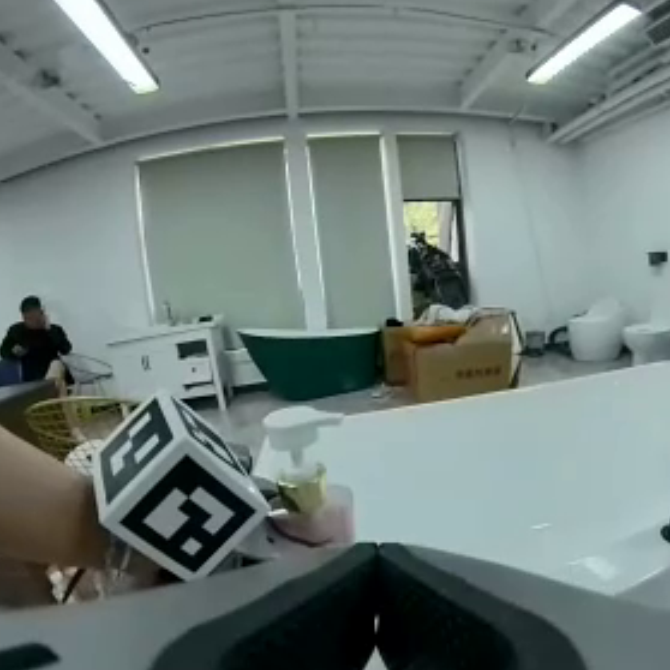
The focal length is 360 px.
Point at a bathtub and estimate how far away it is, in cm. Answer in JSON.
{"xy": [306, 366], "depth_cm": 303.0}
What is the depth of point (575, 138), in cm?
342.4
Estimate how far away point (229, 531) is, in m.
0.18
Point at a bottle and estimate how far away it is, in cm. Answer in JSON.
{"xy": [318, 510], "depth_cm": 25.6}
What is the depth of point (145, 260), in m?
3.23
